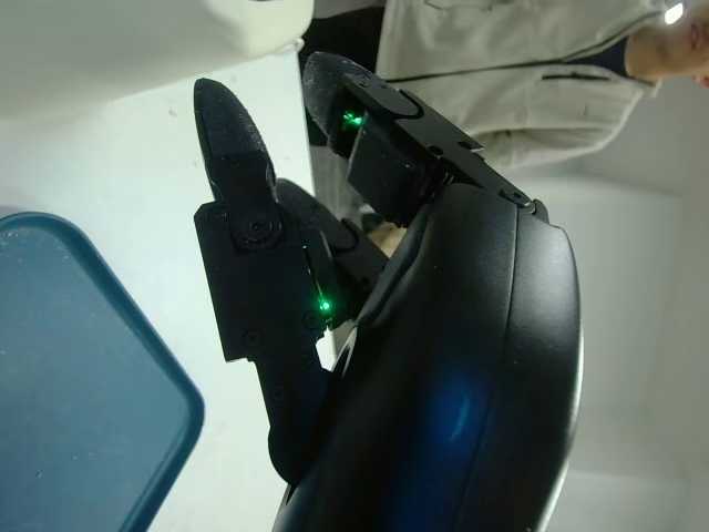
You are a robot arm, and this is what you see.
- depth diff the spot at <20, 355> - the spot at <246, 266> (millimeters): 113
- the spot at <99, 137> distance from lens (millimeters): 232
- the spot at <83, 417> observed depth (millimeters): 223
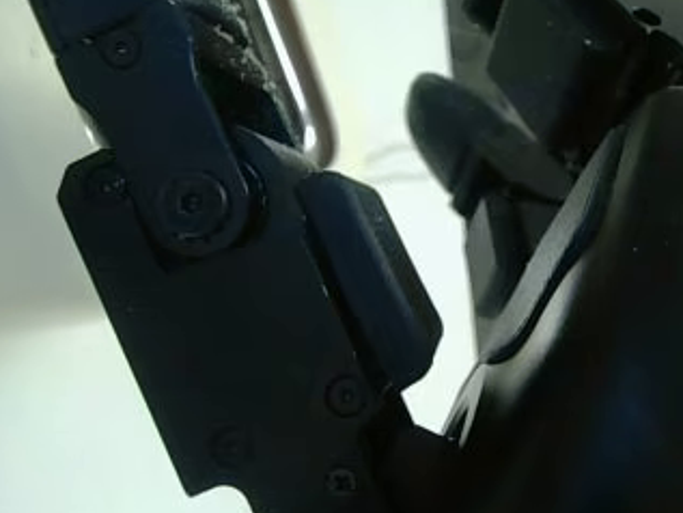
- depth diff the spot at <31, 350> - the spot at <304, 475> (millimeters): 244
- the spot at <319, 376> distance from lens (millimeters): 73
- the spot at <408, 350> observed depth (millimeters): 73
